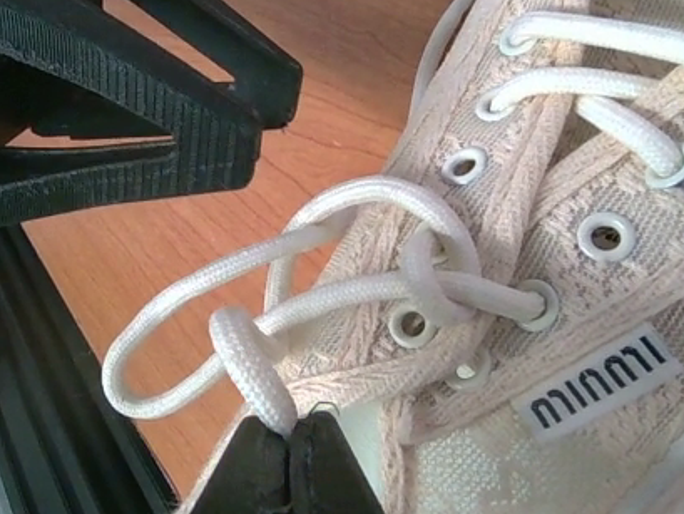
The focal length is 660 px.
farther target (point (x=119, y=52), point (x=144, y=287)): Point (x=144, y=287).
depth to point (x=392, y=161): 14.2 cm.
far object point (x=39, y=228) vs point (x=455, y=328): Point (x=39, y=228).
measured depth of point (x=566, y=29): 12.0 cm.
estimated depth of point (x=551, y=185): 11.8 cm.
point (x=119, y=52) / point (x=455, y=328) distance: 7.5 cm.
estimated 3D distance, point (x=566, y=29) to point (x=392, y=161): 4.2 cm.
